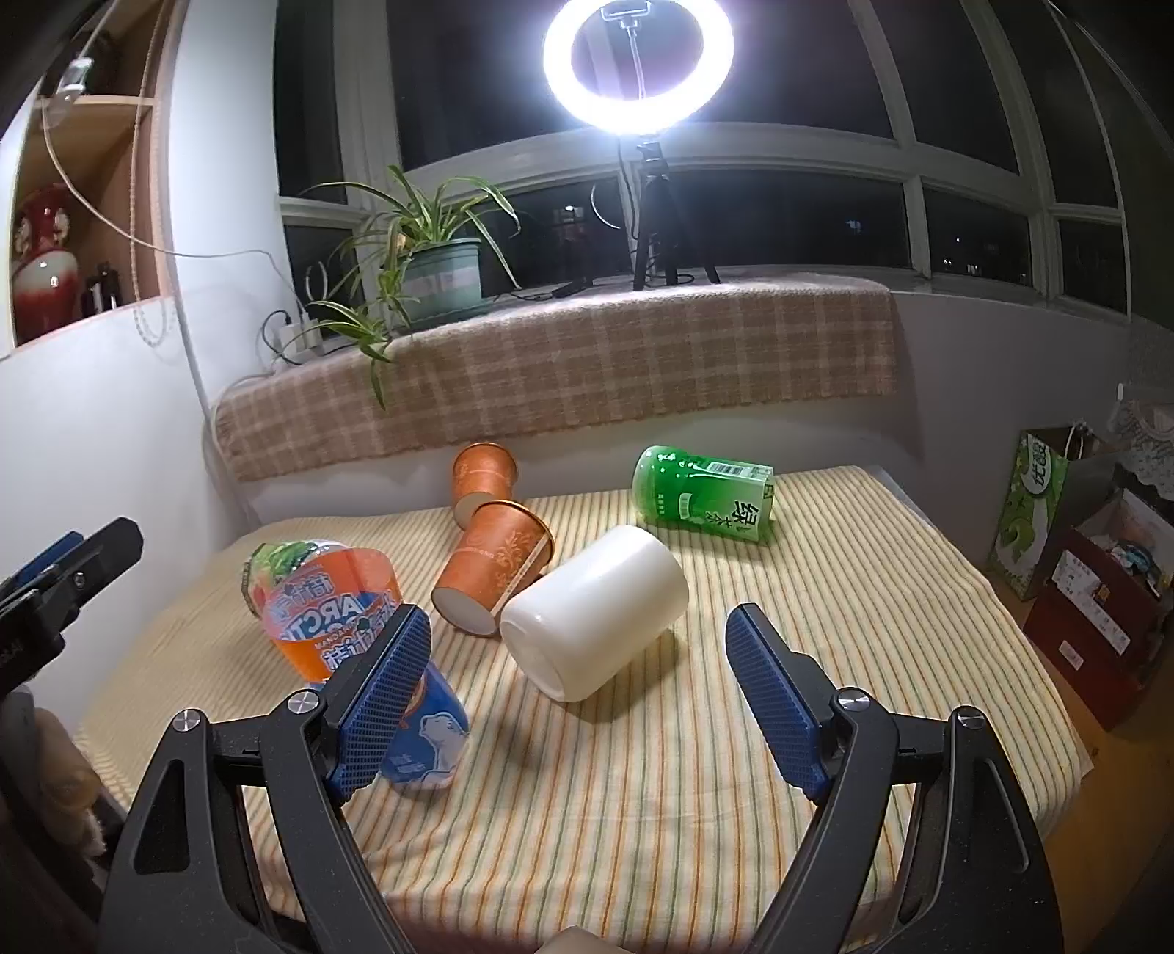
Can you estimate how wide the plaid-covered ledge actually is, in mm?
Answer: 137 millimetres
I want to know how far the white plastic cup located at x=596, y=610 is from the camera. Give it in mm.
Answer: 229 millimetres
Which one is closer up, the orange paper cup located at x=328, y=610 or the plaid-covered ledge?
Answer: the orange paper cup
how far the white plastic cup located at x=596, y=610 from the orange paper cup located at x=328, y=610
Give it in mm.
Answer: 132 millimetres
